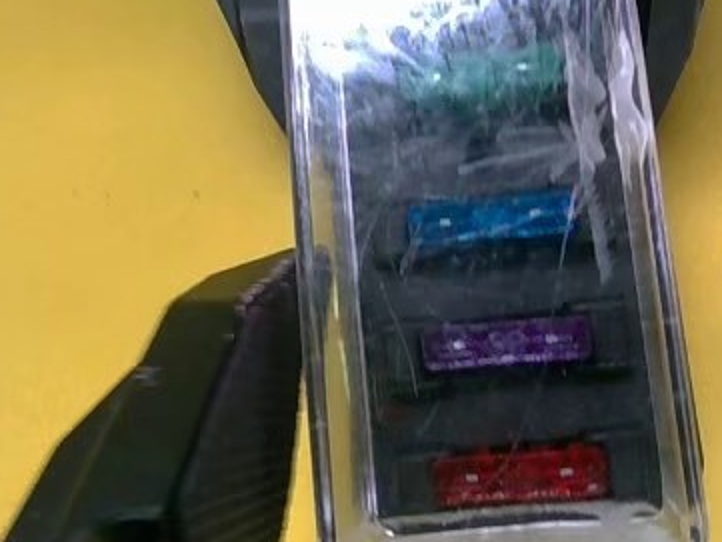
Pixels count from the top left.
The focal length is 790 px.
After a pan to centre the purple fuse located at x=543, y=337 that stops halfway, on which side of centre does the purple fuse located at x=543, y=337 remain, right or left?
right

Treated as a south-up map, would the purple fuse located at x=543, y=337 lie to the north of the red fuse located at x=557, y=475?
no

